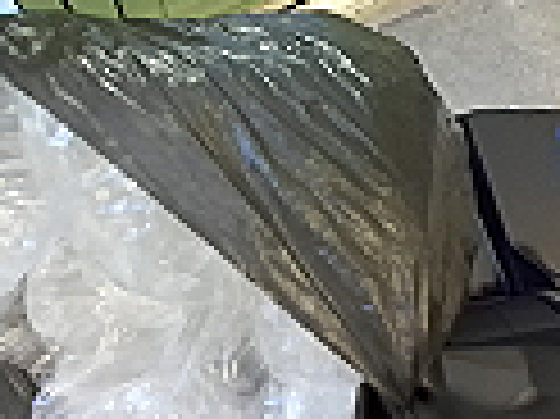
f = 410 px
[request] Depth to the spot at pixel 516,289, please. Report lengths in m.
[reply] Roughly 0.470 metres.
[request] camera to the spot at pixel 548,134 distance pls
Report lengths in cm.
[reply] Roughly 53.8 centimetres.
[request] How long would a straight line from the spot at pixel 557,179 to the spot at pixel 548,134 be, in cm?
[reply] Roughly 6.7 centimetres.
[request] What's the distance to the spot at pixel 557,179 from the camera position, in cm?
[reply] Roughly 51.7 centimetres.
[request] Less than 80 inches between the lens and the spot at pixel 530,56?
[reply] Yes.
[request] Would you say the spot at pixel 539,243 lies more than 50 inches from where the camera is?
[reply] No.
